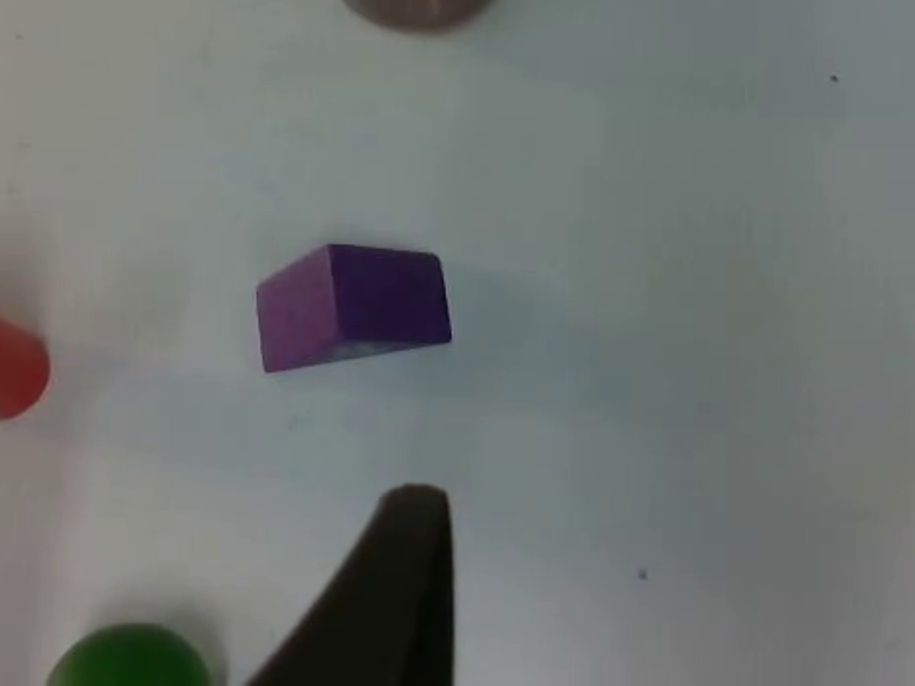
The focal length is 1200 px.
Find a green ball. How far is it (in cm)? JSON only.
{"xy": [125, 655], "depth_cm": 31.4}
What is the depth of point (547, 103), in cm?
39.1
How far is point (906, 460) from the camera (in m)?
0.352
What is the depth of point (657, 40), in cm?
39.6
